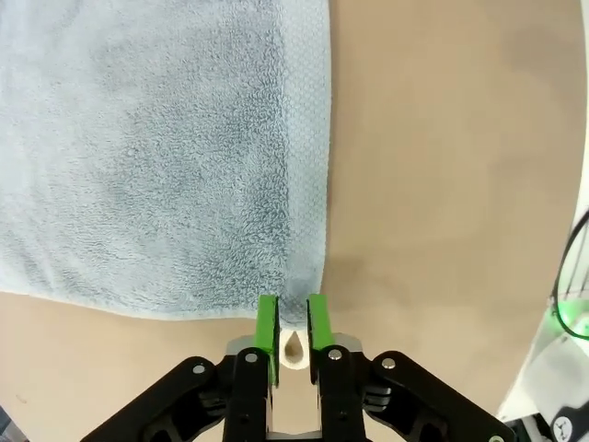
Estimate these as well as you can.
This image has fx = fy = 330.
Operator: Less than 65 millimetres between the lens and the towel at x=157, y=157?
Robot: Nope.
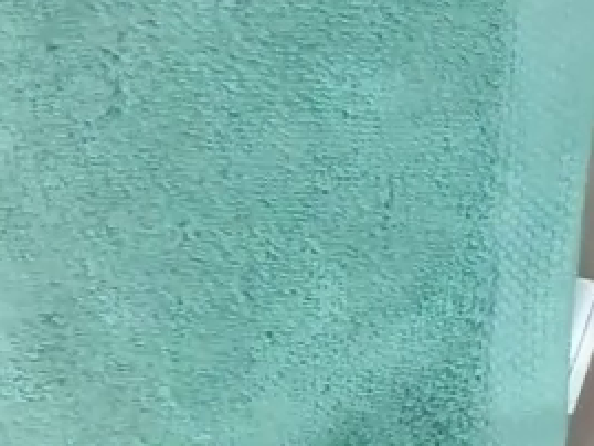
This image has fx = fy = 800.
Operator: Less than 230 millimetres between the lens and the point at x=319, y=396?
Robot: Yep.
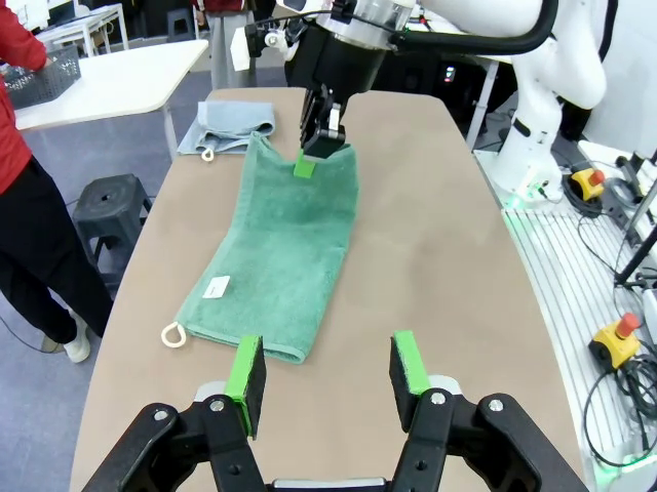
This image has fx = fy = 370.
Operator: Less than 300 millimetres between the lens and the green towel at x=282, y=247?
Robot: Nope.
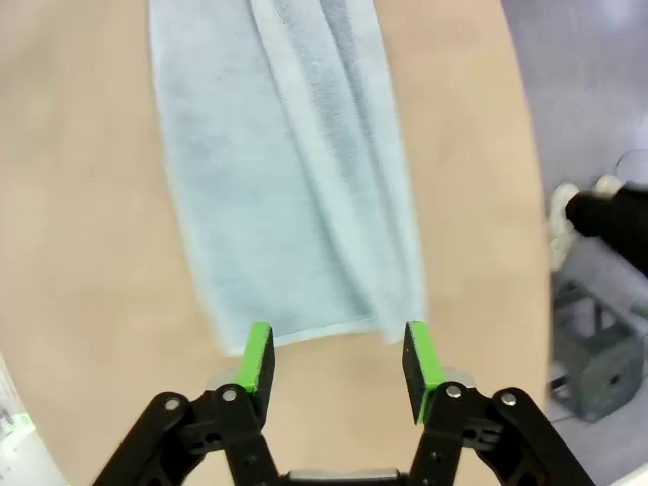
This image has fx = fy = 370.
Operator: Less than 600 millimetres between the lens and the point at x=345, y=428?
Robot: Yep.
